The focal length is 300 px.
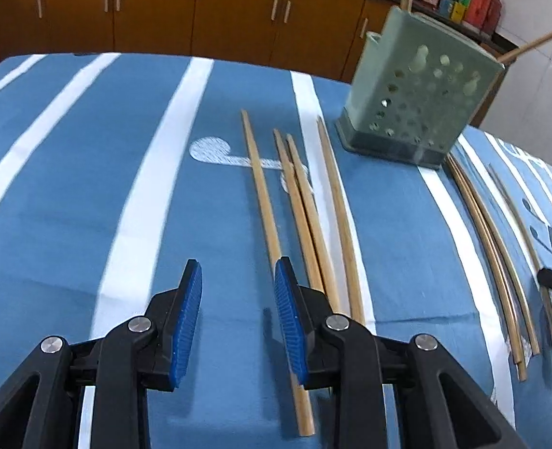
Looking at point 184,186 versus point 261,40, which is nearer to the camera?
point 184,186

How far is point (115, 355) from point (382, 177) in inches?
10.07

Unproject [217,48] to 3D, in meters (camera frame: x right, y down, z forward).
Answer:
(-0.251, -0.801, 1.171)

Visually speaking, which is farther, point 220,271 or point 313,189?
point 313,189

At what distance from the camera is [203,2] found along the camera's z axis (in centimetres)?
98.2

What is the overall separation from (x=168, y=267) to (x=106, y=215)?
5.6 cm

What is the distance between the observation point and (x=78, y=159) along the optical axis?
0.19 meters

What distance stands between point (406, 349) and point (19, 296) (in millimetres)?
184

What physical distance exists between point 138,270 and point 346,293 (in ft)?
0.41

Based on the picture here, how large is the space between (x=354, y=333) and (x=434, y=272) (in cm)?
16.2

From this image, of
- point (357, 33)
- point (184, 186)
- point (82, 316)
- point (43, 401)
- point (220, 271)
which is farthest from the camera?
point (357, 33)

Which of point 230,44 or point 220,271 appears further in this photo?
point 230,44

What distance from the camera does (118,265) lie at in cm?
15.1

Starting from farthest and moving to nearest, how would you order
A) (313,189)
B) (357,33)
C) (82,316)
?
(357,33)
(313,189)
(82,316)

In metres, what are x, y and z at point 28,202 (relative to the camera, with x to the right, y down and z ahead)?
(-0.170, -0.011, 0.154)

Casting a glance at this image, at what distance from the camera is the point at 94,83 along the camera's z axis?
257mm

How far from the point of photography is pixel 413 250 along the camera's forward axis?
0.703ft

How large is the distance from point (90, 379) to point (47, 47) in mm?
1648

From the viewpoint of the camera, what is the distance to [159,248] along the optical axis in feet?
0.54

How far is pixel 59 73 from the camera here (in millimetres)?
258

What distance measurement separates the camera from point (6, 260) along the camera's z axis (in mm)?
125

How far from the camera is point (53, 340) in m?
0.06

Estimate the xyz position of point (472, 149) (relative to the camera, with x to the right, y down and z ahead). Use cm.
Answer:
(30.5, -10.3, 37.5)
